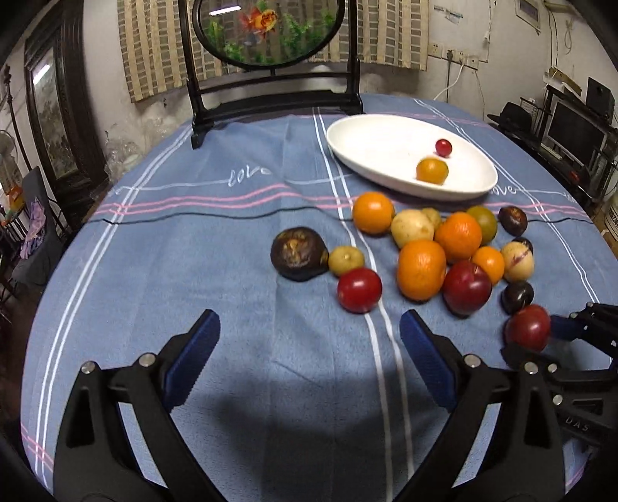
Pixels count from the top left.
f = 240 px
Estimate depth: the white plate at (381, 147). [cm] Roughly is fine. 33
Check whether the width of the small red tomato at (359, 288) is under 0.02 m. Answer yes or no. No
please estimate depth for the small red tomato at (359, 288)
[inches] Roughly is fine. 6
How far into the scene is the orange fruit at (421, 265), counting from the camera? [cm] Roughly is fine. 15
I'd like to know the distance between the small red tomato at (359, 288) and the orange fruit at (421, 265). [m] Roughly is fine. 0.04
